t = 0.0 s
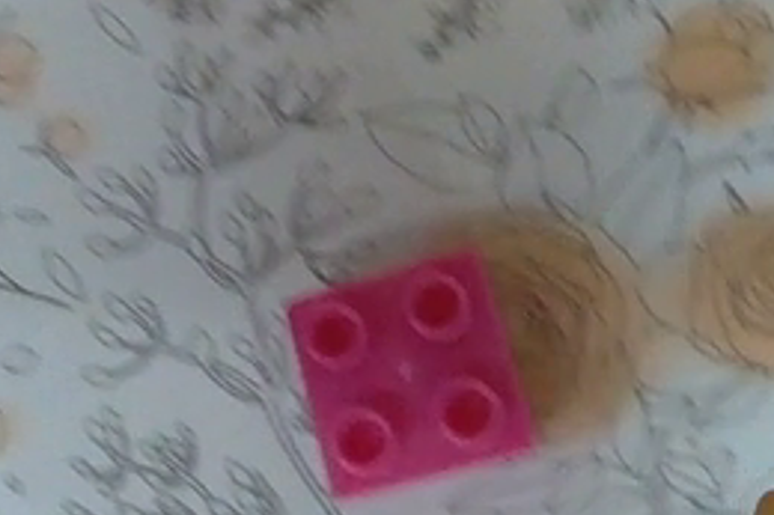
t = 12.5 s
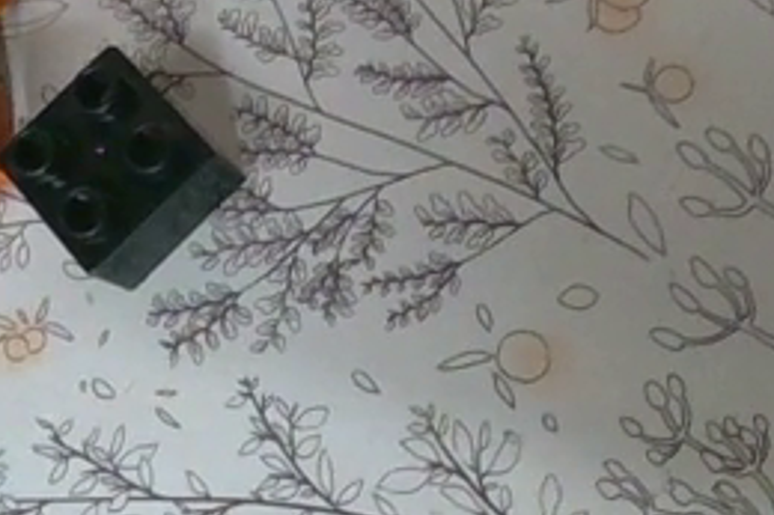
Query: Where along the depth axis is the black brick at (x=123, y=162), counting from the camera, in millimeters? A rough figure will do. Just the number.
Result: 205
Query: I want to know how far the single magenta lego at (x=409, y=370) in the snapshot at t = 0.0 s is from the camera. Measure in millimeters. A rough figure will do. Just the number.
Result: 176
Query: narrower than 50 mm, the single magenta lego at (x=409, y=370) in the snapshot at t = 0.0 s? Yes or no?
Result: Yes
